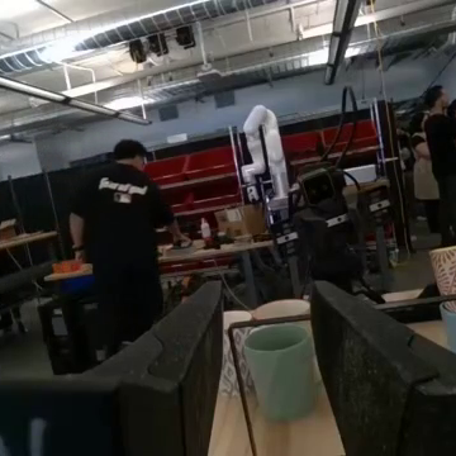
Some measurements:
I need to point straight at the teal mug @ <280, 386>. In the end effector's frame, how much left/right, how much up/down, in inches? 1.7 inches right, 11.9 inches down.
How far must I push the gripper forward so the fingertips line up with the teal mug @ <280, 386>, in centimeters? 32.0 centimeters.
